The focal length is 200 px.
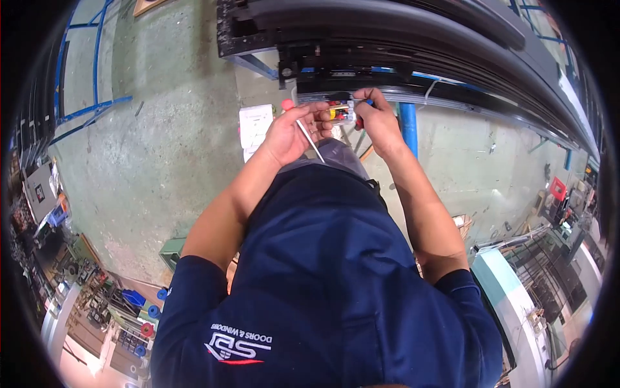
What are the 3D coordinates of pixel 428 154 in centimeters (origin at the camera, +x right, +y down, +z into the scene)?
(93.1, -33.8, 132.5)

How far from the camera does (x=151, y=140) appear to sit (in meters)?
1.16

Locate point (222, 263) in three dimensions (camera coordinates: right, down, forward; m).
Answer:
(-0.152, 0.116, 0.313)

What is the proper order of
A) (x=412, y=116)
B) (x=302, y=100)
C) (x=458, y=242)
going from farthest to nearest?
(x=412, y=116), (x=302, y=100), (x=458, y=242)

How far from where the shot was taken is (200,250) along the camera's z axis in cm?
28.6

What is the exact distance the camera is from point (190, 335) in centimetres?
14.1

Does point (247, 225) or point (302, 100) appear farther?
point (302, 100)

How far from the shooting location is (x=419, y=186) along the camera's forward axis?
0.30 meters

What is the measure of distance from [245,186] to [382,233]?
0.24 m

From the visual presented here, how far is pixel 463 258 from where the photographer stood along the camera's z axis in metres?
0.26

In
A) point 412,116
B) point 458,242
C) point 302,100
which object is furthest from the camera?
point 412,116

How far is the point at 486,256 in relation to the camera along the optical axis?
1.83 meters

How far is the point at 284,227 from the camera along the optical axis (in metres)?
0.27

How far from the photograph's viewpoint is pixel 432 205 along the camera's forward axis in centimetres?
29.5

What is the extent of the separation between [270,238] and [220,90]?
47.01 inches

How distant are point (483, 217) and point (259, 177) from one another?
2530 millimetres

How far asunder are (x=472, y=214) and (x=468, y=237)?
426 mm

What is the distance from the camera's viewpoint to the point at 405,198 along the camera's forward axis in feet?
1.10

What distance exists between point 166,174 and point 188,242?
146.2 cm

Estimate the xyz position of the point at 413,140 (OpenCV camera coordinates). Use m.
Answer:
(0.320, -0.176, 0.528)

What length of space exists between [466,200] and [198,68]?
2539 mm

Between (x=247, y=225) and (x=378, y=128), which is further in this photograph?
(x=247, y=225)

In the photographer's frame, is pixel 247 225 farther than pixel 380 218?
Yes
